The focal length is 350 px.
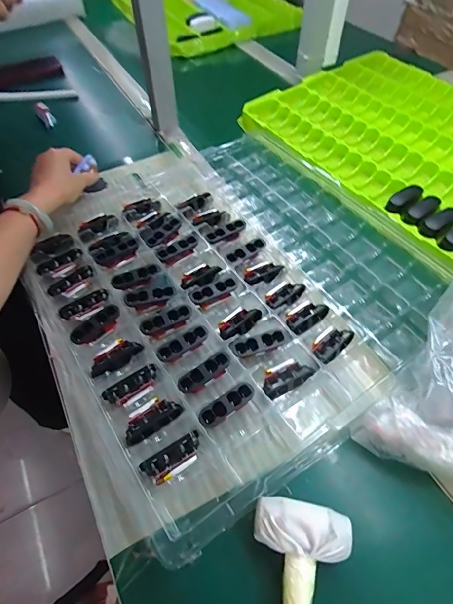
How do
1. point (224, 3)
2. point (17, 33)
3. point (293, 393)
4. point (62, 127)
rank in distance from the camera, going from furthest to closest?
point (224, 3) → point (17, 33) → point (62, 127) → point (293, 393)

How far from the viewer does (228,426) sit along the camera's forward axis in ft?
1.175

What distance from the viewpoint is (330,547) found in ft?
0.925

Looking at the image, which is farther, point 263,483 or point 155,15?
point 155,15

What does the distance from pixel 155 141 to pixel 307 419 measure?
0.581 meters

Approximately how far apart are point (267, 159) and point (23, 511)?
111.9 centimetres

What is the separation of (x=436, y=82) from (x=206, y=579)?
0.948m

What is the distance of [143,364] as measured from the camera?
1.276 ft

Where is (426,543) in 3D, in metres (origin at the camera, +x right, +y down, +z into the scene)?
(0.191, 0.232, 0.334)

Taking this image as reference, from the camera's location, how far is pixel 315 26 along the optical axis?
2.357 ft

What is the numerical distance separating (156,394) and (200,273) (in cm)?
17.1

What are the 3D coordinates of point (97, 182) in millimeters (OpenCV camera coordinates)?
(-217, -201, 600)

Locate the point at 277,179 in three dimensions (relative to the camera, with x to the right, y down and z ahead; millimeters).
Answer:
(85, -207, 607)

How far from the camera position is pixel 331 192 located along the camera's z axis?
0.550 meters

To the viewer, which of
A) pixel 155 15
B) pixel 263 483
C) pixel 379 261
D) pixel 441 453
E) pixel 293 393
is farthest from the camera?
pixel 155 15

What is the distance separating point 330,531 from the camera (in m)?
0.285

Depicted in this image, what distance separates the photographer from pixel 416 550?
1.089 ft

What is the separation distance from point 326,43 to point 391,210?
1.435ft

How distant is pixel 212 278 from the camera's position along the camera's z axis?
0.452 metres

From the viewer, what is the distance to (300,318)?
1.396ft

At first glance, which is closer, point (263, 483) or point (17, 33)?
point (263, 483)

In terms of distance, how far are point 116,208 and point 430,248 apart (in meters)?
0.463
